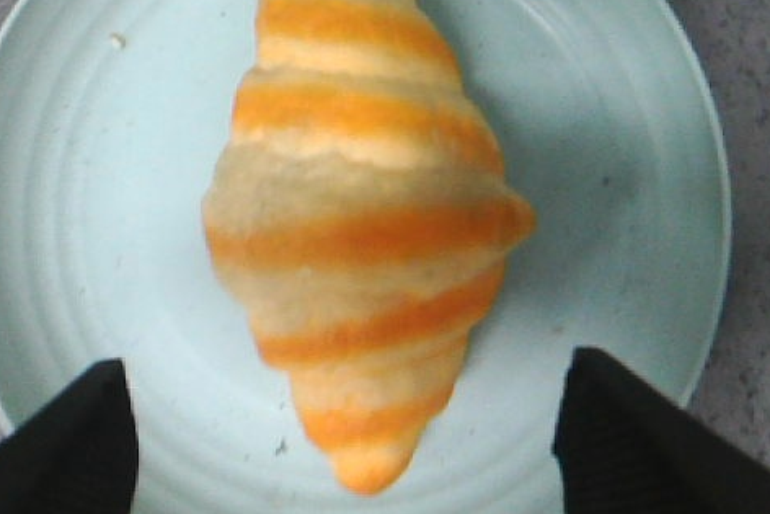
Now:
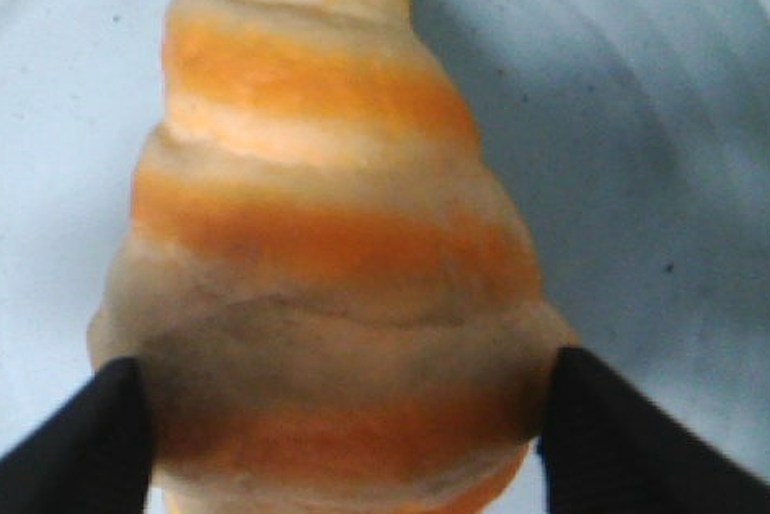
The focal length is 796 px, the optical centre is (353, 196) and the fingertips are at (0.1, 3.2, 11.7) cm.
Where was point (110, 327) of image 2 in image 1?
[217, 192]
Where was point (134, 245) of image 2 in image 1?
[235, 138]
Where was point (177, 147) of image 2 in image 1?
[263, 73]
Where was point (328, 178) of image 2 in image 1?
[358, 79]
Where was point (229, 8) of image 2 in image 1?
out of view
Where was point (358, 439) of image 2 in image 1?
[375, 234]
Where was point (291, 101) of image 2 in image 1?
[336, 33]
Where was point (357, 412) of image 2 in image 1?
[376, 216]
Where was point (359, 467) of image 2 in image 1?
[376, 254]
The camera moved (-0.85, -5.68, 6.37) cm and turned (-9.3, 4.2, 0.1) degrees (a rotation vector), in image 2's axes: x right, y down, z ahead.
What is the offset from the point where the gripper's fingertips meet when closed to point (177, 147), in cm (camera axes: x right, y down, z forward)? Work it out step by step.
Match in image 1: (263, 73)
Lens distortion: small
With the camera's turn undone = (263, 73) rotated by (9.3, -4.2, -0.1) degrees = (198, -66)
Parallax in y = -66 - 147 = -213 px
Pixels from centre = -66 - 196 = -262 px
Depth = (focal length * move down - pixels from centre * move ahead) / parallax = (796 * (-5.68) - (-262) * 6.37) / (-213) = (-4521.28 - (-1668.94)) / (-213) = -2852.34 / (-213) = 13.4 cm
Right of the camera = (x - centre x) * depth / focal length = (177 - 353) * 13.4 / 796 = -3.0 cm
Down from the camera = (y - centre y) * depth / focal length = (147 - 196) * 13.4 / 796 = -0.8 cm
Offset = (right, down, depth) - fingertips = (-3.0, -0.8, 13.4) - (0.1, 3.2, 11.7) = (-3.1, -4.0, 1.7) cm
Is that point where the fingertips would close? no
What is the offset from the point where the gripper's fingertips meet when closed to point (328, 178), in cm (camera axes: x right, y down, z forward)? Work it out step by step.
Match in image 1: (358, 79)
Lens distortion: small
With the camera's turn undone = (358, 79) rotated by (9.3, -4.2, -0.1) degrees = (298, -58)
Parallax in y = -58 - 178 = -236 px
Pixels from centre = -58 - 196 = -254 px
Depth = (focal length * move down - pixels from centre * move ahead) / parallax = (796 * (-5.68) - (-254) * 6.37) / (-236) = (-4521.28 - (-1617.98)) / (-236) = -2903.3 / (-236) = 12.3 cm
Right of the camera = (x - centre x) * depth / focal length = (328 - 353) * 12.3 / 796 = -0.4 cm
Down from the camera = (y - centre y) * depth / focal length = (178 - 196) * 12.3 / 796 = -0.3 cm
Offset = (right, down, depth) - fingertips = (-0.4, -0.3, 12.3) - (0.1, 3.2, 11.7) = (-0.5, -3.5, 0.6) cm
Is that point where the fingertips would close? no
